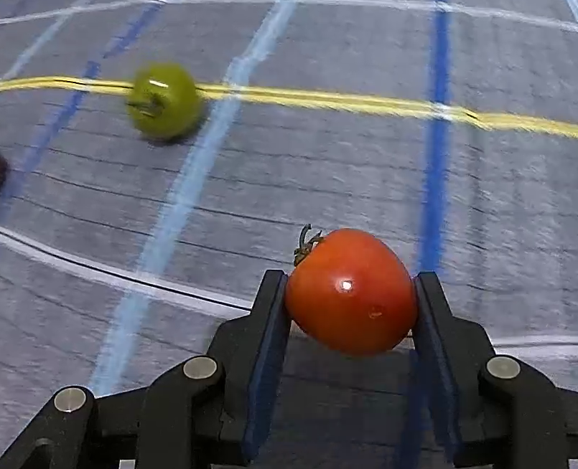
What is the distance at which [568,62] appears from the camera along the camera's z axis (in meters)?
0.20

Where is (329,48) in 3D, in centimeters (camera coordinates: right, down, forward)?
(2.2, -10.5, 23.2)

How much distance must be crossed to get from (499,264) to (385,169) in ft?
0.20

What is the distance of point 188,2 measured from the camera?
0.29 meters

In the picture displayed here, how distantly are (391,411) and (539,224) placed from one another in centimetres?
9.2

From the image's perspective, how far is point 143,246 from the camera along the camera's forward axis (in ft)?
0.58

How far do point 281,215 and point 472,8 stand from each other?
19.7 centimetres

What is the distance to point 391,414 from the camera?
0.13 meters

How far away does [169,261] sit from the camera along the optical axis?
17.1 cm

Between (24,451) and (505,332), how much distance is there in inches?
5.50

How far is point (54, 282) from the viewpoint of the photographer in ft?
0.57

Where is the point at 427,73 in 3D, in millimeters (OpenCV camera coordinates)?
(71, -83, 210)

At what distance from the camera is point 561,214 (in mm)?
154

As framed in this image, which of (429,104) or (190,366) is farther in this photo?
(429,104)

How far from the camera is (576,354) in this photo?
12.4cm

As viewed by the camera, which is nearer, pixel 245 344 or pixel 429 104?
pixel 245 344

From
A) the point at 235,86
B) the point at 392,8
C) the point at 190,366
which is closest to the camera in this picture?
the point at 190,366

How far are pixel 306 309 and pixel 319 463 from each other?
0.06 meters

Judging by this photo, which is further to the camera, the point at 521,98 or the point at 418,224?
the point at 521,98

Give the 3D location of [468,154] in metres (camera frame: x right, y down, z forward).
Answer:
(0.077, -0.034, 0.177)

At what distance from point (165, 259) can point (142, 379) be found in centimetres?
4.9

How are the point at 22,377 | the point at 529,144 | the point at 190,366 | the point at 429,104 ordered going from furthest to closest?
the point at 429,104
the point at 529,144
the point at 22,377
the point at 190,366

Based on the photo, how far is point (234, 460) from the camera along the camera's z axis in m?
0.07
